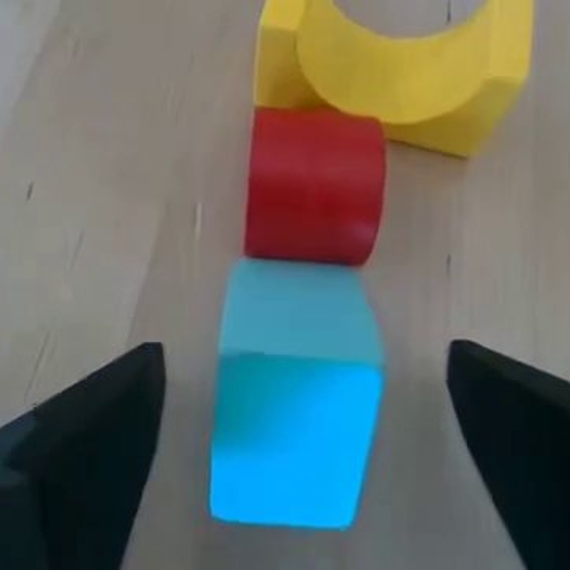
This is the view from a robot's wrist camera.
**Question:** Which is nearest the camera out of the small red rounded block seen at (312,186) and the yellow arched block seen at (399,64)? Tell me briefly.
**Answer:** The small red rounded block is nearer.

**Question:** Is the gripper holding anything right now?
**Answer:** No, nothing.

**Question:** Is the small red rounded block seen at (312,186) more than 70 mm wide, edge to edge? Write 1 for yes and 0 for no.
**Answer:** 0

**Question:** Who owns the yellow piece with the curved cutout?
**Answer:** I can't tell from the photo.

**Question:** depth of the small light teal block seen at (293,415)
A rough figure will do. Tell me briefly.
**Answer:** It's 81 mm away.

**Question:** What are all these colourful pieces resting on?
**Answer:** They are resting on a pale wooden surface.

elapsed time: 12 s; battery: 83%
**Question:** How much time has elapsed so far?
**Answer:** 12 seconds.

